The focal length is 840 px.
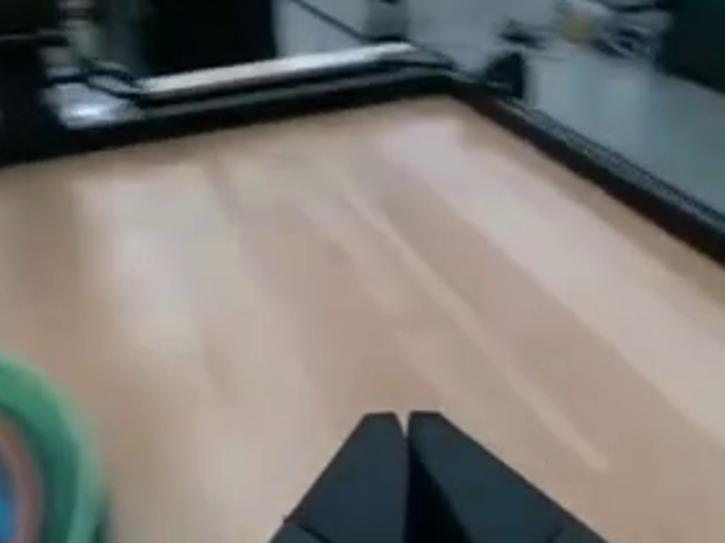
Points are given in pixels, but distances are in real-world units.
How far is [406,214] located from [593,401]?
9.16 inches

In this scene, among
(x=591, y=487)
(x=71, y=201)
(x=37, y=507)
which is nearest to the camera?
(x=37, y=507)

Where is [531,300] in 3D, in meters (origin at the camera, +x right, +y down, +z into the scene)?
(0.092, 0.016, 0.464)

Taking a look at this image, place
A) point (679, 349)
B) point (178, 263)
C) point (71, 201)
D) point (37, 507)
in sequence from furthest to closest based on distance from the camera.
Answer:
point (71, 201)
point (178, 263)
point (679, 349)
point (37, 507)

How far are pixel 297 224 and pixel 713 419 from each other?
0.981 feet

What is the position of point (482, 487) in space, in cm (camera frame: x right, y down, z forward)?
(1.2, 2.1, 8.1)

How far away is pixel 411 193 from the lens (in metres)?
0.608

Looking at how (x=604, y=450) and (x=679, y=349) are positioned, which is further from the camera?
(x=679, y=349)

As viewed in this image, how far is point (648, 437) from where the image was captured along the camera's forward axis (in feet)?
1.167

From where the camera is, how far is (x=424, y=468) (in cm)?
8.6

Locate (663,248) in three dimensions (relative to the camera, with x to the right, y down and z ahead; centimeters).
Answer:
(17.8, -1.3, 51.0)

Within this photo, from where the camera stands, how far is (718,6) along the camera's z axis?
10.545ft

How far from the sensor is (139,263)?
532 mm

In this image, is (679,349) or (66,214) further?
(66,214)

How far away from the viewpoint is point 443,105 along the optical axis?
0.775 metres

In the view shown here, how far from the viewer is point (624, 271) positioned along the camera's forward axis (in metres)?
0.490

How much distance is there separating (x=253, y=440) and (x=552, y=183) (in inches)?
13.04

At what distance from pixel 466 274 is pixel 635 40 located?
11.495 ft

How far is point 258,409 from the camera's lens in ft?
1.262

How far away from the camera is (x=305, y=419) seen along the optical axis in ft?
1.237

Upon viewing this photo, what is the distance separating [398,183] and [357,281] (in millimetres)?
150

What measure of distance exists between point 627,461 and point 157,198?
40.6 cm
